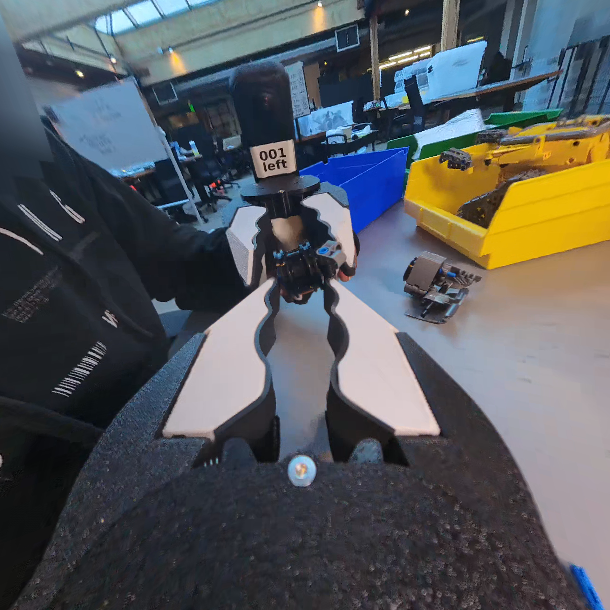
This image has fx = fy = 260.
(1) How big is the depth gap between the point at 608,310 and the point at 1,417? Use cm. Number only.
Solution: 8.8
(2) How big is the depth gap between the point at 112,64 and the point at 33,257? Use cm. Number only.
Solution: 479.9
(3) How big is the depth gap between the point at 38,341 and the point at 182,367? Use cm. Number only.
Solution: 9.5
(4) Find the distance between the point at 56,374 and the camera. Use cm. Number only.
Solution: 17.6
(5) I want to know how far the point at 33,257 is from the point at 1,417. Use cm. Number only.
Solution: 11.4
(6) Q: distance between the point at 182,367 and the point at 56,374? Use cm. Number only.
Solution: 16.7
